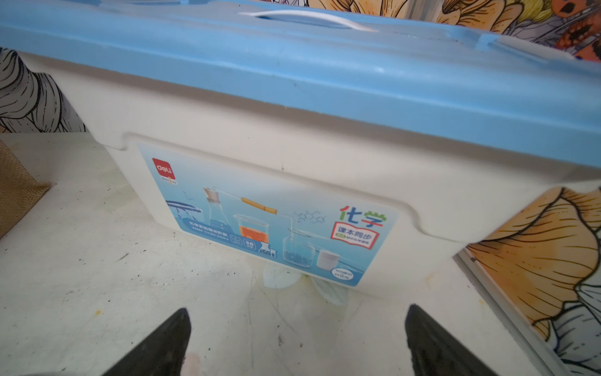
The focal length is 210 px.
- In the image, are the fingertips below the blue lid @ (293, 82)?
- yes
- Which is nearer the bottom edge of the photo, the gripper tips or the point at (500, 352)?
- the point at (500, 352)
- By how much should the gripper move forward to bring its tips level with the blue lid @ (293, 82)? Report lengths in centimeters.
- 2.3 centimeters
